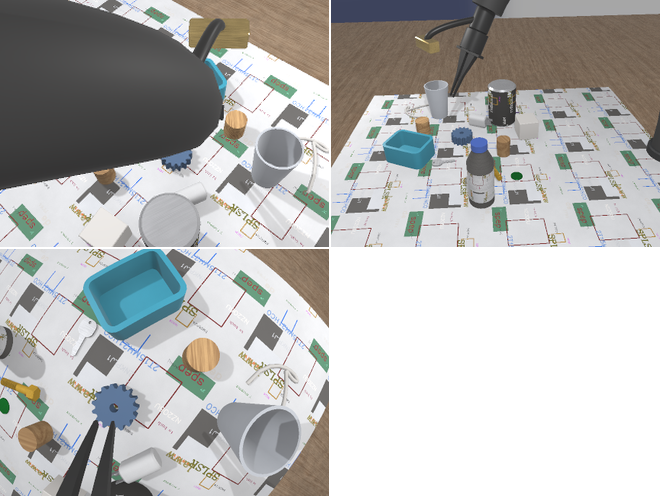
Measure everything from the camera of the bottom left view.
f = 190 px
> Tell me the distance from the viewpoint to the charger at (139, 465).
Looks like 7.7in.
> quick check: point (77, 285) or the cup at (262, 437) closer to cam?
The cup at (262, 437) is the nearer one.
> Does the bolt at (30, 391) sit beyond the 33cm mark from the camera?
no
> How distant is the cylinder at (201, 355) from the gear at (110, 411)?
Around 4.6in, point to point.
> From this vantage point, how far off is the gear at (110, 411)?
The gear at (110, 411) sits about 8.1in away.
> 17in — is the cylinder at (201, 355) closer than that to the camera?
yes
